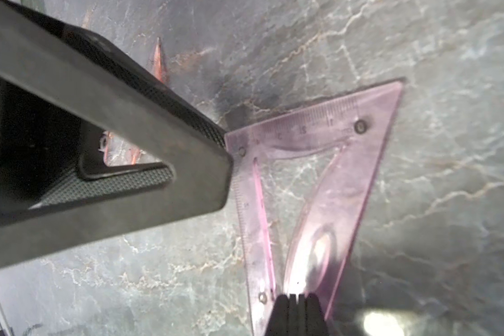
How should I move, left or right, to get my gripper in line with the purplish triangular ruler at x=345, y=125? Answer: Right
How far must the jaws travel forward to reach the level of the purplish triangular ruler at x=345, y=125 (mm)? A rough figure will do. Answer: 26 millimetres
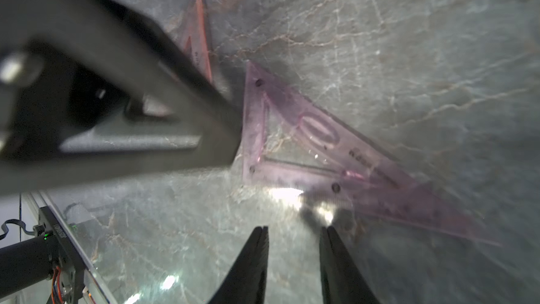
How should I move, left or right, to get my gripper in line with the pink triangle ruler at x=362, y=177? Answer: Right
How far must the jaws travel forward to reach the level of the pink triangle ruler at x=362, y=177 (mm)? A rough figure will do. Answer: 12 millimetres
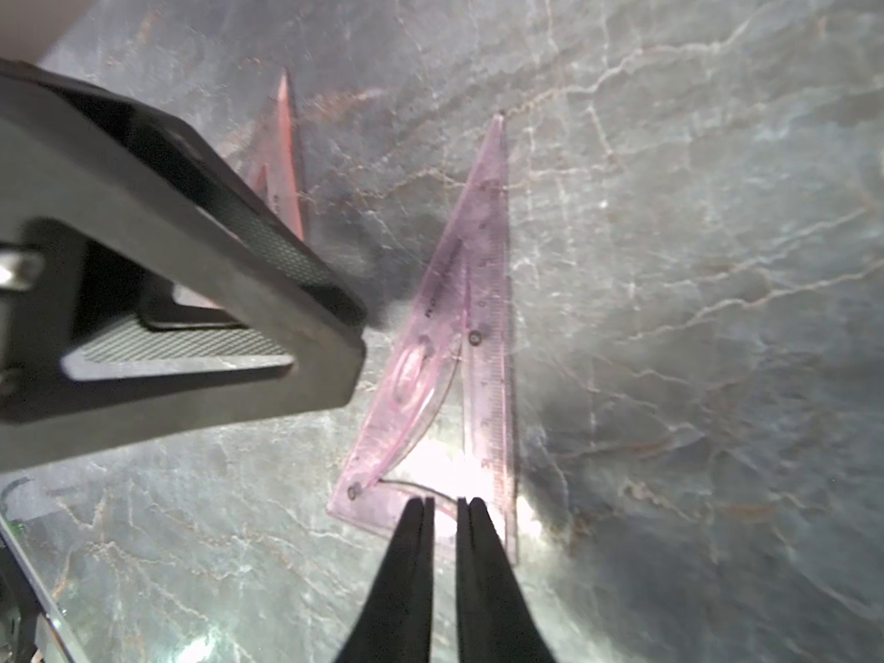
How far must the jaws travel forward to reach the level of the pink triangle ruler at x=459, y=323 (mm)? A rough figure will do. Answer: 42 millimetres
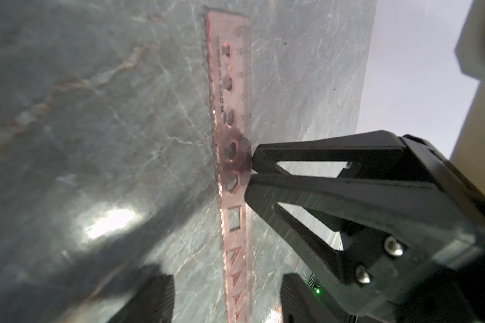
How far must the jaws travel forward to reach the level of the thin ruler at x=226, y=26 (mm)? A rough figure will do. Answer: 50 millimetres
